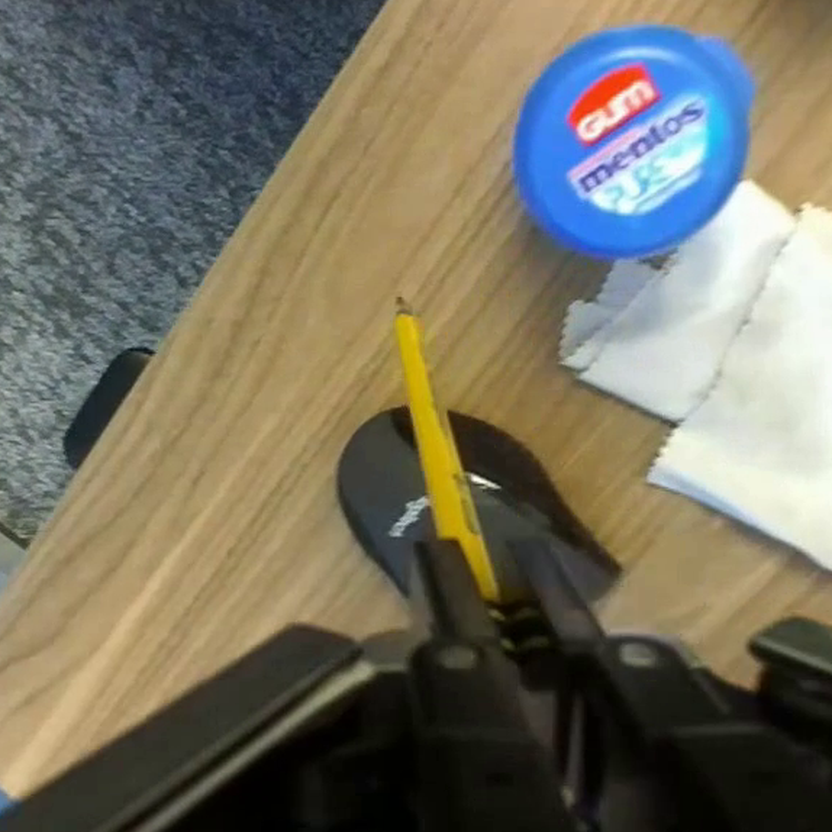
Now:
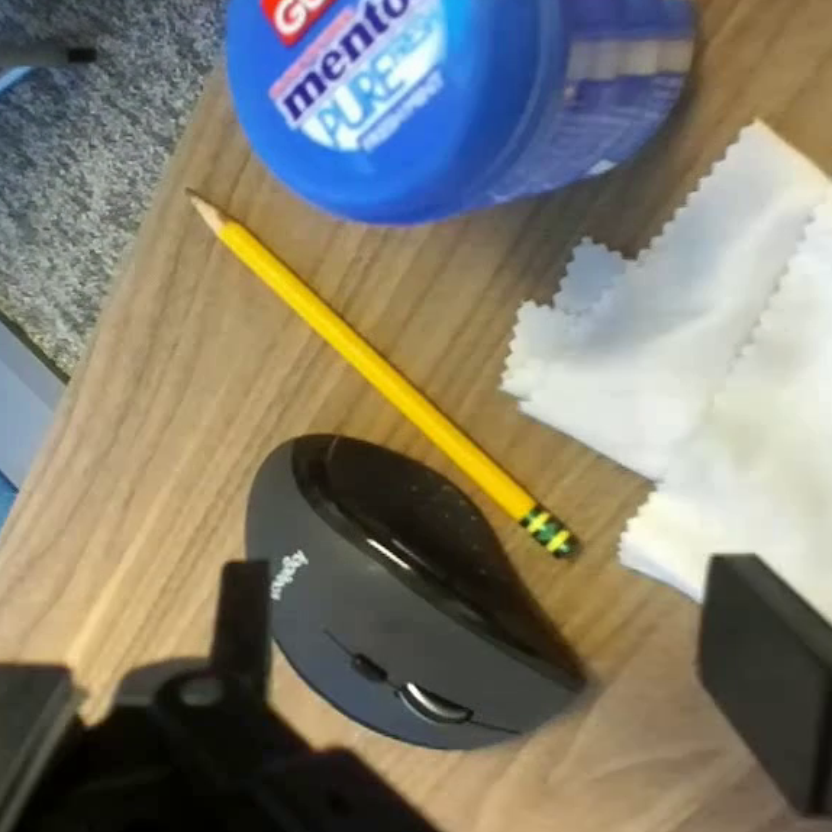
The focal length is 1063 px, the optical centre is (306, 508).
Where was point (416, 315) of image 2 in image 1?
[483, 313]
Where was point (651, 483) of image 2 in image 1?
[672, 422]
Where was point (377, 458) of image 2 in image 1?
[454, 420]
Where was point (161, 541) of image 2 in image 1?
[232, 510]
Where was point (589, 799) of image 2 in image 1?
hidden
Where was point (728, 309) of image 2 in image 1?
[728, 301]
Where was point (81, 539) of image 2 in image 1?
[145, 517]
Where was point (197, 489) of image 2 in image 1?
[273, 462]
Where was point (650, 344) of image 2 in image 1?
[674, 327]
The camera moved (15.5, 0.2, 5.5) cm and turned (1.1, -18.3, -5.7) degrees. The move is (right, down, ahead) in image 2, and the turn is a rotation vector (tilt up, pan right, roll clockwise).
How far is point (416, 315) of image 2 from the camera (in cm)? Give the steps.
Match in image 1: (483, 313)
Lens distortion: small
Corrected for the turn = (483, 313) rotated by (-1.1, 18.3, 5.7) degrees = (884, 351)
Disparity in x = 884 - 416 = 468 px
Pixels from centre = 884 - 306 = 578 px
Depth = (focal length × move right - pixels from centre × move ahead) / disparity = (1063 × 15.5 - 578 × 5.5) / 468 = (16476.5 - 3179) / 468 = 13297.5 / 468 = 28.4 cm
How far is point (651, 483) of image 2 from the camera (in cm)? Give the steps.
Match in image 1: (672, 422)
Lens distortion: small
Corrected for the turn = (672, 422) rotated by (-1.1, 18.3, 5.7) degrees = (1122, 491)
Disparity in x = 1122 - 651 = 471 px
Pixels from centre = 1122 - 306 = 816 px
Depth = (focal length × move right - pixels from centre × move ahead) / disparity = (1063 × 15.5 - 816 × 5.5) / 471 = (16476.5 - 4488) / 471 = 11988.5 / 471 = 25.5 cm
